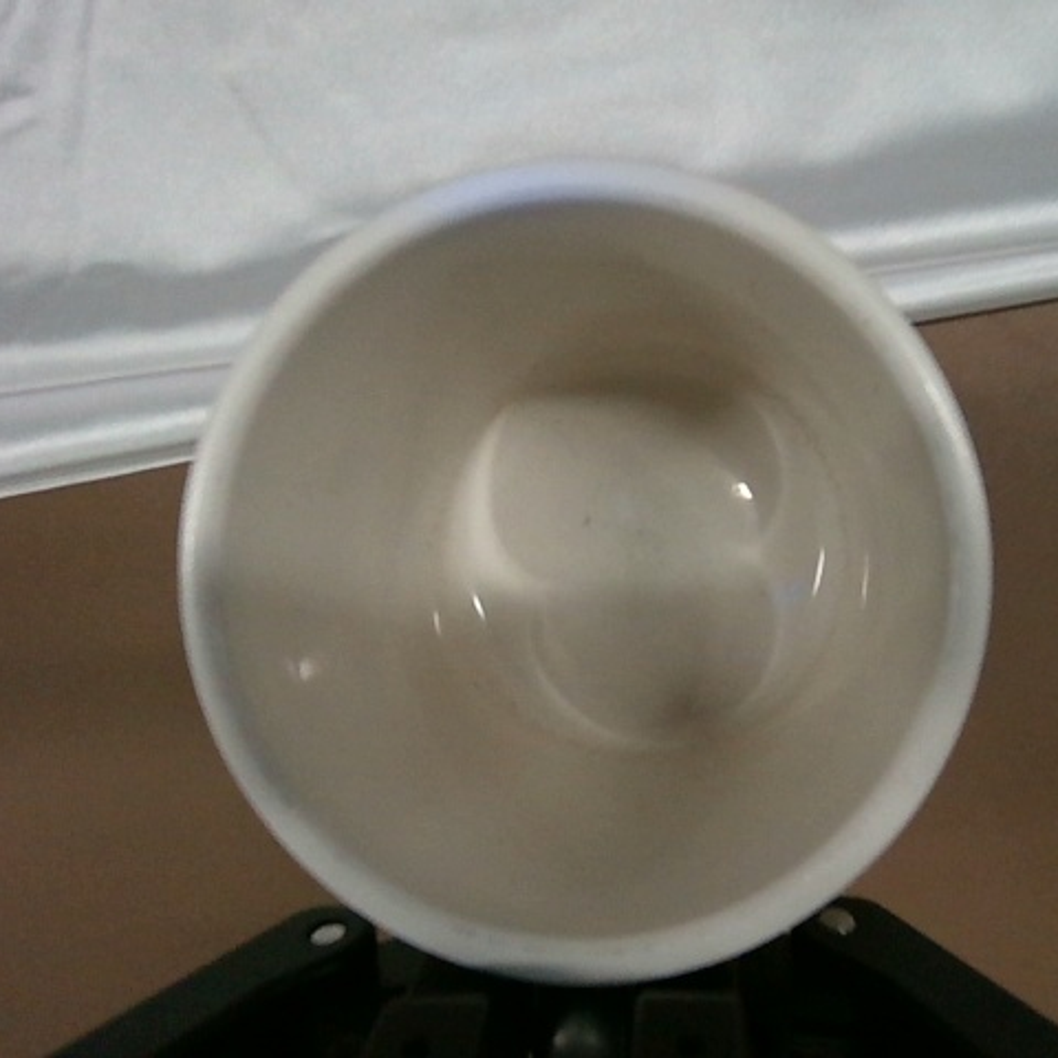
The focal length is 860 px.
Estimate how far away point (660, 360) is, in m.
0.17
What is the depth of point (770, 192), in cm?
25.1
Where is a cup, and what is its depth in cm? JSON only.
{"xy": [587, 538], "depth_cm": 18.8}
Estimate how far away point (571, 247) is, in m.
0.12
